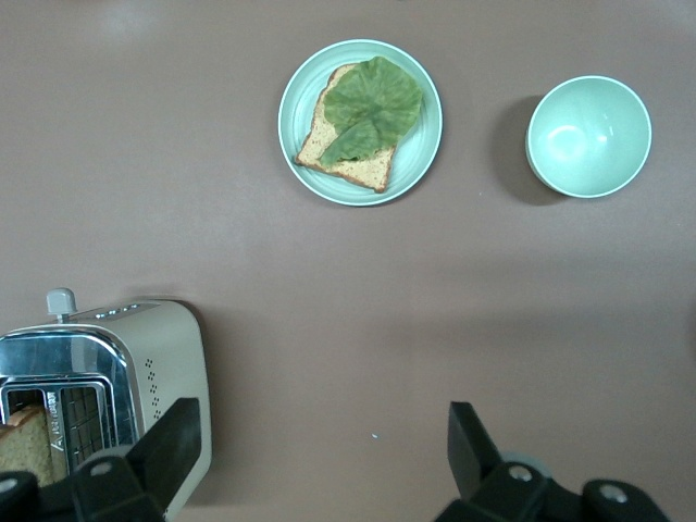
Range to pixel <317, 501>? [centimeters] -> ~57.2 cm
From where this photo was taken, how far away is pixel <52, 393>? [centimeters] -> ~39.6 cm
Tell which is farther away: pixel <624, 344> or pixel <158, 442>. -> pixel <624, 344>
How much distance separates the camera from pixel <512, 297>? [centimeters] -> ~53.6 cm
